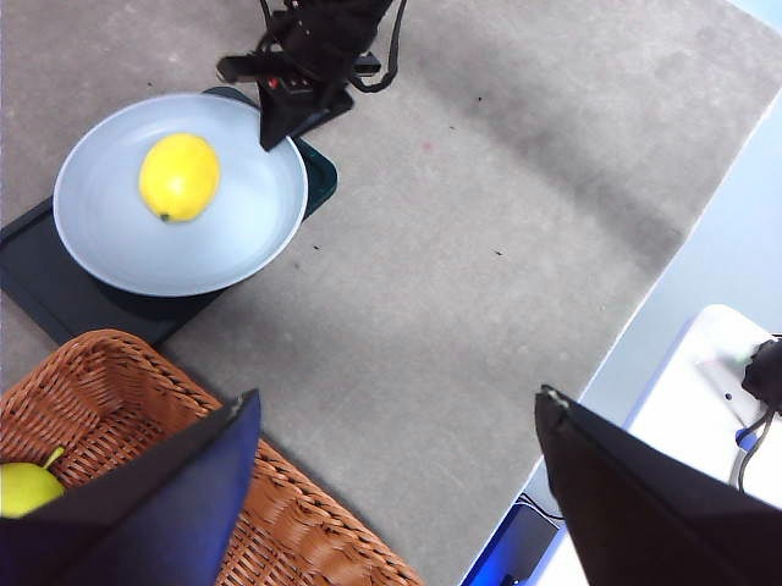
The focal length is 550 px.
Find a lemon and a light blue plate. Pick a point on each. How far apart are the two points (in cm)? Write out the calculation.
Lemon: pixel (180, 167), depth ≈ 43.8 cm
Light blue plate: pixel (137, 253), depth ≈ 45.9 cm
Offset in the image plane ≈ 7.9 cm
Depth offset = 45.9 − 43.8 = 2.1 cm
Straight-line distance = √(offset in the image plane² + depth offset²) = √(7.9² + 2.1²) = 8.2 cm
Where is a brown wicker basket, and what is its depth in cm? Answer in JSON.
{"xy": [104, 397], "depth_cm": 39.4}
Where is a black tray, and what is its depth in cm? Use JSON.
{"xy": [71, 304], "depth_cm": 43.8}
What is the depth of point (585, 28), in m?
0.658
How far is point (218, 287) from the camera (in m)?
0.439
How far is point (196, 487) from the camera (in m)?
0.096
